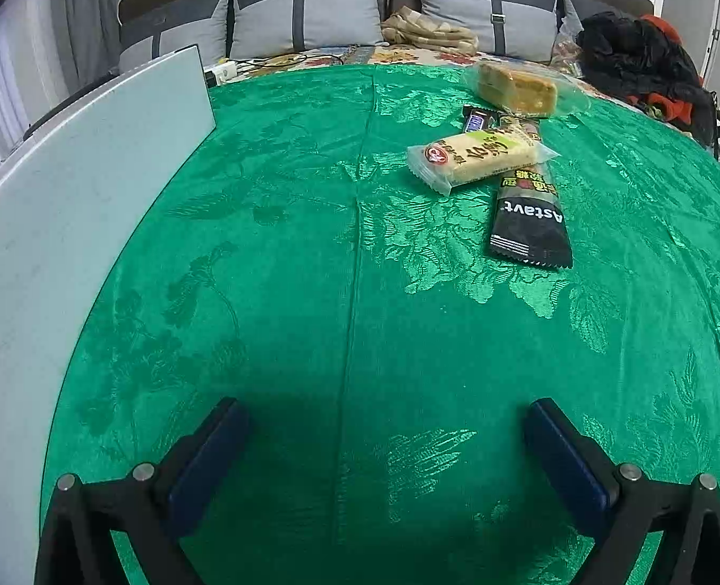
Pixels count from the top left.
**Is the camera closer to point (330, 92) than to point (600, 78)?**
yep

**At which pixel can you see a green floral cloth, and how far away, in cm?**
(286, 314), 14 centimeters

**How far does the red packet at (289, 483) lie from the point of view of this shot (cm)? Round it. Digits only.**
no red packet in view

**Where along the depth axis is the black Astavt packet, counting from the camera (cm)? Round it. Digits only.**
16

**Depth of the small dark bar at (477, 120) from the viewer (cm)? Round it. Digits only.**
22

